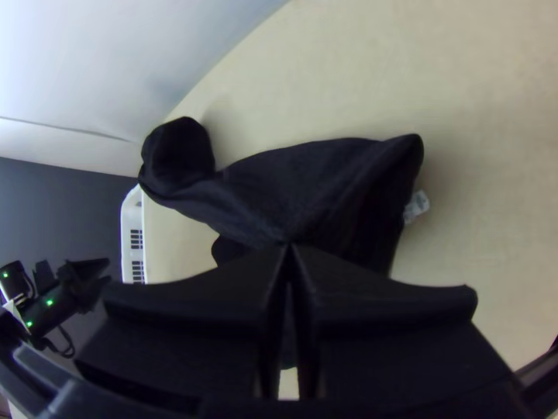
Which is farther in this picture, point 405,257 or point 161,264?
point 161,264

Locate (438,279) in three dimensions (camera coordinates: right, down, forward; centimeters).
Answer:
(11.7, 5.6, 16.9)

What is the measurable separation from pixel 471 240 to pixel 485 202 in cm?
2.9

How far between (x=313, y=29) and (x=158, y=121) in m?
0.762

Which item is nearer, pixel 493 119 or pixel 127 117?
pixel 493 119

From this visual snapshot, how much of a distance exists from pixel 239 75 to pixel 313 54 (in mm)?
152

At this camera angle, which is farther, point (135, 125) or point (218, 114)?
point (135, 125)

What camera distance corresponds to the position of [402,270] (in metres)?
0.187

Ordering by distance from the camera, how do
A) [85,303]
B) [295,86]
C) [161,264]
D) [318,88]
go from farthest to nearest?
1. [161,264]
2. [85,303]
3. [295,86]
4. [318,88]

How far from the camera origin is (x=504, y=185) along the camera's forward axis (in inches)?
5.27

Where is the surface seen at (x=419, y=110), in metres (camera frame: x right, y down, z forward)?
(0.113, -0.077, 0.181)

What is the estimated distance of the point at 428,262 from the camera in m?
0.176

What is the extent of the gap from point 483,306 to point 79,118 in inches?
44.19

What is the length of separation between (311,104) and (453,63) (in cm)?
15.4

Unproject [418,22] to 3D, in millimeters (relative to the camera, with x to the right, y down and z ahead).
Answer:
(127, -166, 173)

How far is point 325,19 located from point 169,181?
0.279 metres

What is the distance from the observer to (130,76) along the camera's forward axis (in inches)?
22.85

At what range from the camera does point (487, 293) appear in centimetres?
13.9

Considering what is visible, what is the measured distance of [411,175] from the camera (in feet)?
0.559

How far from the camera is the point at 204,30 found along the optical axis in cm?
46.9

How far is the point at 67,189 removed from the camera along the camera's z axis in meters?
1.181

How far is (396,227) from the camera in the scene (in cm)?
17.9

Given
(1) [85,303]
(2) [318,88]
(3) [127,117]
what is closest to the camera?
(2) [318,88]
